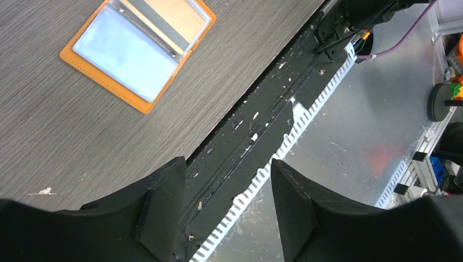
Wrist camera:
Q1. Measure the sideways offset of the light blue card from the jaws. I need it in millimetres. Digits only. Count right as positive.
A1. -123

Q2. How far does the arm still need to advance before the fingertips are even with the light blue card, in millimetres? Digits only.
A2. 152

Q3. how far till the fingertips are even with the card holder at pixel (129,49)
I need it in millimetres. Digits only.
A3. 155

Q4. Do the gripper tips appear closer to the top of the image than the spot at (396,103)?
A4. no

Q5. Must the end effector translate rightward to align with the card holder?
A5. no

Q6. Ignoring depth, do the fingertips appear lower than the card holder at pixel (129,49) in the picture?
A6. yes

